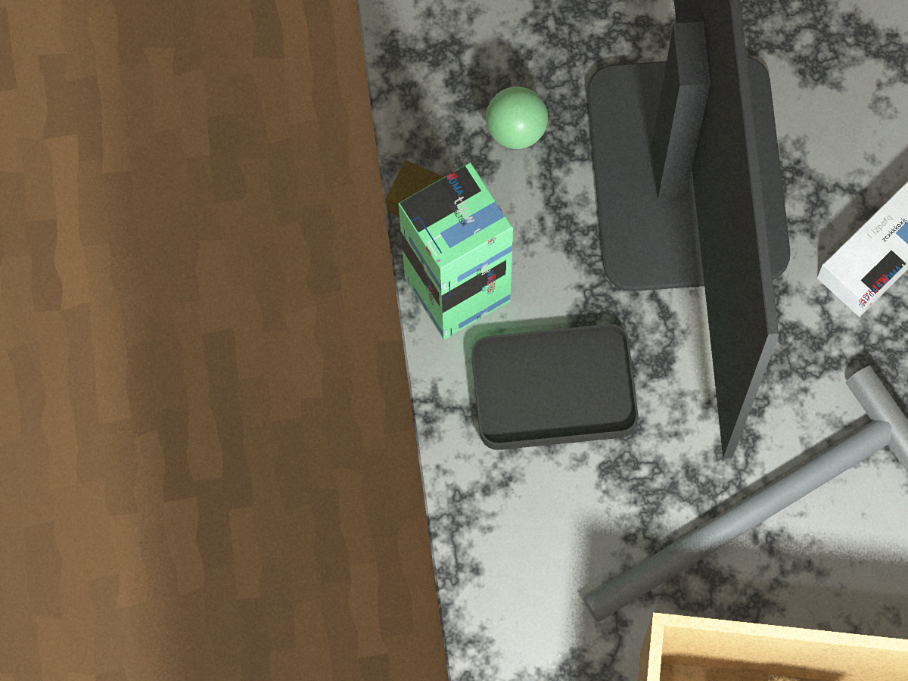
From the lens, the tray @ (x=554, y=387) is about two hundred twenty-eight centimetres away.
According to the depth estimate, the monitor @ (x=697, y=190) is two hundred twenty-four centimetres from the camera.
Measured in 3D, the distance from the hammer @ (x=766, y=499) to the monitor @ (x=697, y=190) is twenty-eight centimetres.
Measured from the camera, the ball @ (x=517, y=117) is two hundred thirty centimetres away.
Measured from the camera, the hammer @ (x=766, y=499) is two hundred twenty-three centimetres away.
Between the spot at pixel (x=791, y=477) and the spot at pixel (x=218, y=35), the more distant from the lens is the spot at pixel (x=218, y=35).
